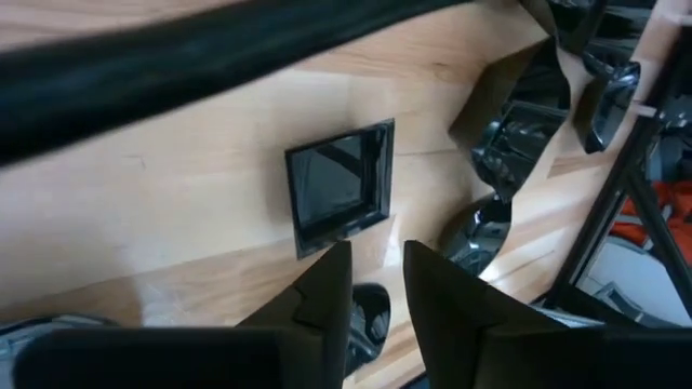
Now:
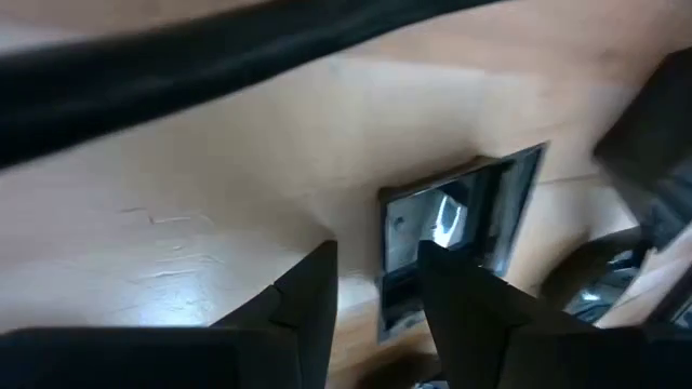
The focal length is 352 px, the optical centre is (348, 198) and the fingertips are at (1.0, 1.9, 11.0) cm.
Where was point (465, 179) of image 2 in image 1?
[349, 146]
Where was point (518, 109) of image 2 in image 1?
[382, 99]
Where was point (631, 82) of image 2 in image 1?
[465, 82]
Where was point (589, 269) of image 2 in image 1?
[469, 224]
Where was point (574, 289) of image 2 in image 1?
[462, 240]
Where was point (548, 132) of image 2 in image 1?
[408, 116]
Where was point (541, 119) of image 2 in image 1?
[401, 107]
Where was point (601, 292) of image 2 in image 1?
[479, 241]
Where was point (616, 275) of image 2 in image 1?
[488, 228]
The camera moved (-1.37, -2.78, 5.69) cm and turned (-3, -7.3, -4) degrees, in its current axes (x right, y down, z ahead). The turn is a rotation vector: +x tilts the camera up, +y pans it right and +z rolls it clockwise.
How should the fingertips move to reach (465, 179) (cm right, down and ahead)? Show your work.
Match in image 1: (349, 146)
Lens distortion: small
With the camera's turn undone = (349, 146) rotated by (3, 7.3, 4) degrees = (399, 128)
Parallax in x = 399 - 465 = -66 px
Pixels from centre = 399 - 348 = 51 px
Depth = (focal length * move right - pixels from centre * move ahead) / parallax = (352 * (-1.37) - 51 * 5.69) / (-66) = (-482.24 - 290.19) / (-66) = -772.43 / (-66) = 11.7 cm
Right of the camera = (x - centre x) * depth / focal length = (465 - 348) * 11.7 / 352 = 3.9 cm
Down from the camera = (y - centre y) * depth / focal length = (179 - 198) * 11.7 / 352 = -0.6 cm
Offset = (right, down, depth) - fingertips = (3.9, -0.6, 11.7) - (1.0, 1.9, 11.0) = (2.9, -2.5, 0.7) cm
Between the fingers? no
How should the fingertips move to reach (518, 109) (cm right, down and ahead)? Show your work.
Match in image 1: (382, 99)
Lens distortion: small
With the camera's turn undone = (382, 99) rotated by (3, 7.3, 4) degrees = (437, 81)
Parallax in x = 437 - 518 = -81 px
Pixels from centre = 437 - 348 = 89 px
Depth = (focal length * move right - pixels from centre * move ahead) / parallax = (352 * (-1.37) - 89 * 5.69) / (-81) = (-482.24 - 506.41) / (-81) = -988.65 / (-81) = 12.2 cm
Right of the camera = (x - centre x) * depth / focal length = (518 - 348) * 12.2 / 352 = 5.9 cm
Down from the camera = (y - centre y) * depth / focal length = (109 - 198) * 12.2 / 352 = -3.1 cm
Offset = (right, down, depth) - fingertips = (5.9, -3.1, 12.2) - (1.0, 1.9, 11.0) = (4.9, -5.0, 1.2) cm
Between the fingers? no
